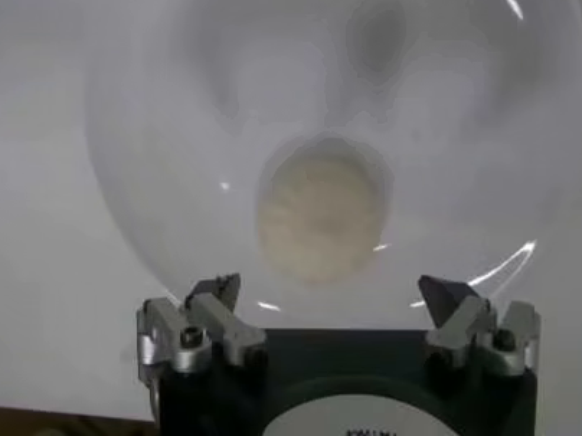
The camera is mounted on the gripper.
Input: Does a 2 in opening suffice to grasp the bun at (320, 218) across its width?
Output: No
Input: Can you tell how far the bun at (320, 218) is from the camera, in inches? Tell me briefly.
Output: The bun at (320, 218) has a depth from the camera of 12.3 in.
